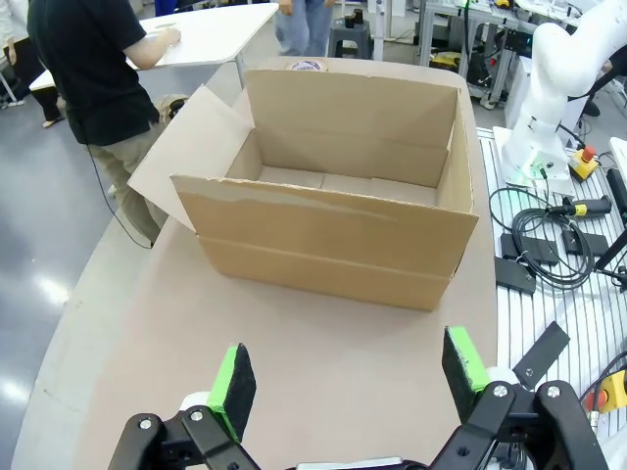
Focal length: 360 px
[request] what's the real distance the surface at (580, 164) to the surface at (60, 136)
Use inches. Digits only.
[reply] 135.6
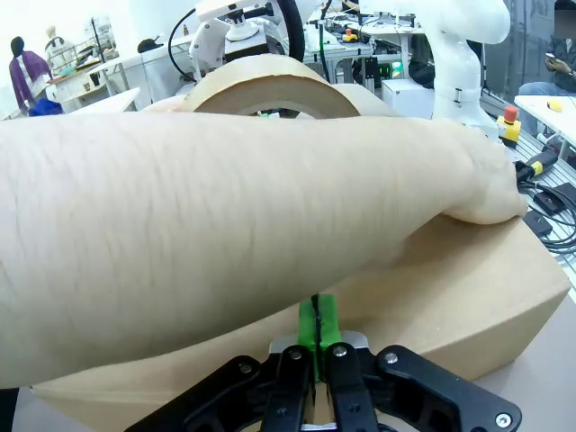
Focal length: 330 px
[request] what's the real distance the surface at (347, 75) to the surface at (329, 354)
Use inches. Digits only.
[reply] 104.0
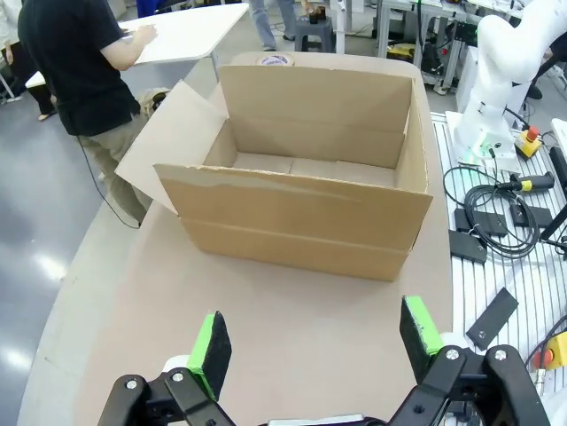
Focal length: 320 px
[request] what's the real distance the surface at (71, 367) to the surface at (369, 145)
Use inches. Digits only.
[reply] 66.7
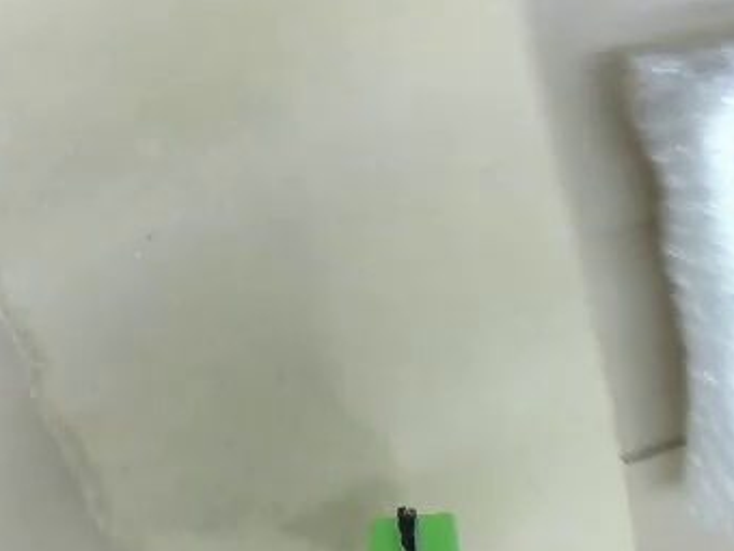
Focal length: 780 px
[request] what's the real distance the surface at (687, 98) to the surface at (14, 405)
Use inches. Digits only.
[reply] 11.7
